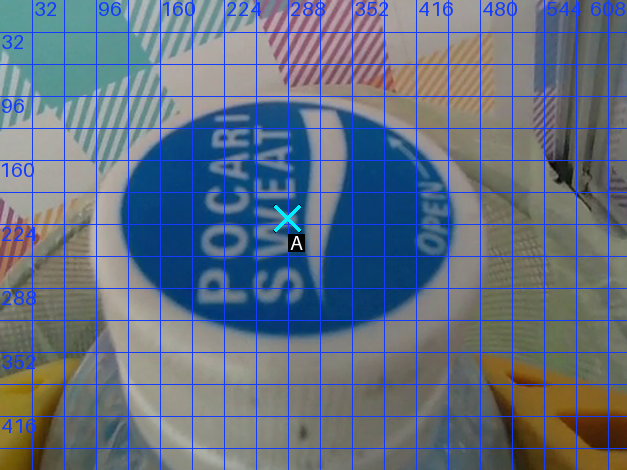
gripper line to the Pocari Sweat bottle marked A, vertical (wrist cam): up 1.8 inches
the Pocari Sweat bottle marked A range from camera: 2.2 inches
